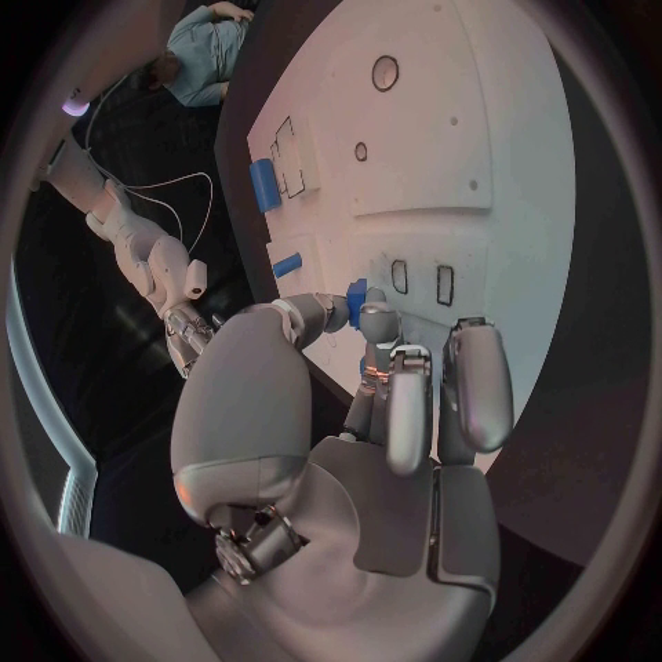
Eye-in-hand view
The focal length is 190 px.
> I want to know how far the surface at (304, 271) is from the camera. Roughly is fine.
About 25cm from the camera.
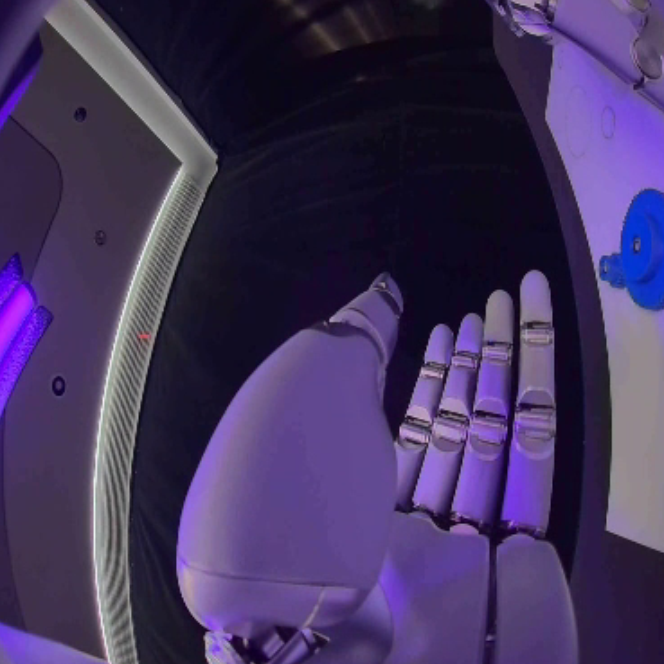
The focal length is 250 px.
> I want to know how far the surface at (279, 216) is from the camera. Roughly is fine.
About 98cm from the camera.
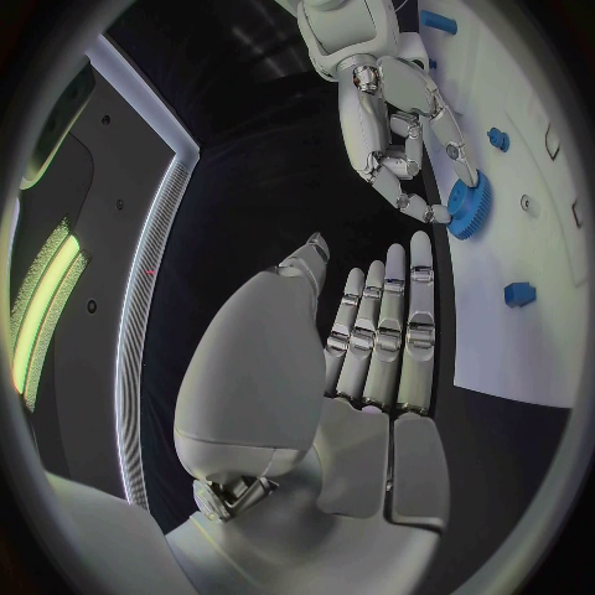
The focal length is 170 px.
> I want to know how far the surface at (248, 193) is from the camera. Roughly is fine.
About 88cm from the camera.
